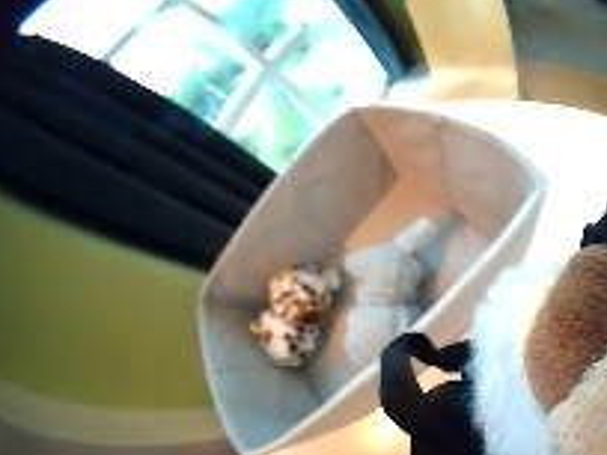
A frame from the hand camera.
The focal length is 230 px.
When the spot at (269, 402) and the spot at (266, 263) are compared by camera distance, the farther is the spot at (266, 263).
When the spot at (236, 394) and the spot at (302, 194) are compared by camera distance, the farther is the spot at (302, 194).
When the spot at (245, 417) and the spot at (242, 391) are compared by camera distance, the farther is the spot at (242, 391).
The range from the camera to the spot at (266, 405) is 22.9 centimetres.
